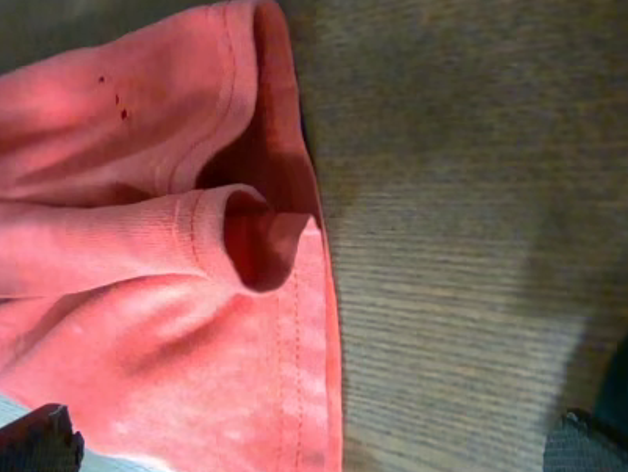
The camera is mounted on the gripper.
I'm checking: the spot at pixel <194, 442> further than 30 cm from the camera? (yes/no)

No.

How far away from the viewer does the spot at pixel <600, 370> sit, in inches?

Around 4.4 in.

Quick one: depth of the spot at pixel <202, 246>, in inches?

Around 4.9 in.

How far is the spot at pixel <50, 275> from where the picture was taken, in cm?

Around 17.5 cm.

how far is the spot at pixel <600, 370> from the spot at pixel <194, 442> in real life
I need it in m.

Around 0.134 m.

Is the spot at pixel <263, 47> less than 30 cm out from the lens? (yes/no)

Yes.

